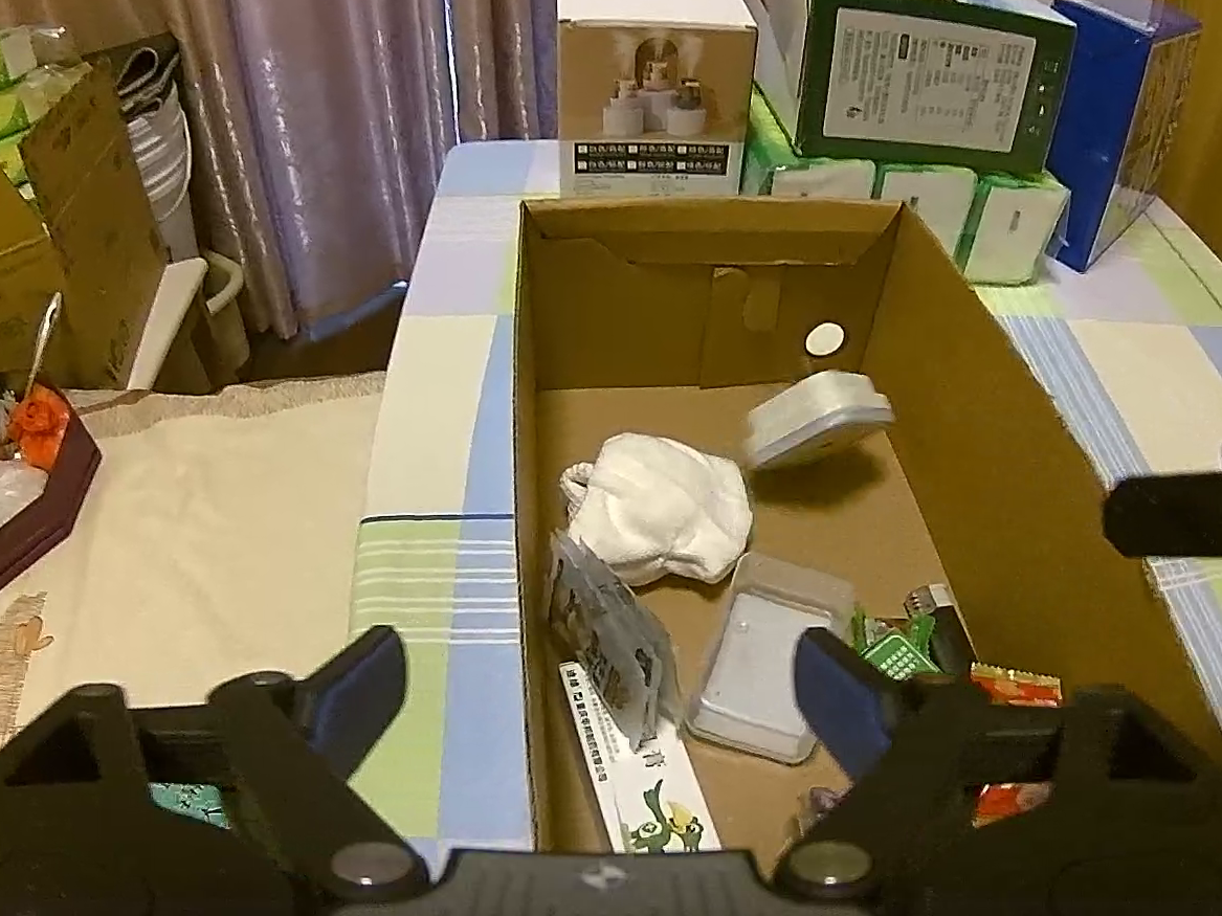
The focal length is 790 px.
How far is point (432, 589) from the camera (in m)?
0.377
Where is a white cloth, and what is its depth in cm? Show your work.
Pixel: (654, 506)
Edge pixels: (653, 436), (660, 577)
Apparent size = sqrt((660 - 653)**2 + (577 - 436)**2) = 141 px
Actual size ~ 6.8 cm
Depth = focal length * actual size / apparent size = 790 * 6.8 / 141 = 38.1 cm
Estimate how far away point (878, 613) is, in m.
0.364
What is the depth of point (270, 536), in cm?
73.3
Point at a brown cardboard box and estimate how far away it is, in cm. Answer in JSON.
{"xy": [666, 316], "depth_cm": 43.8}
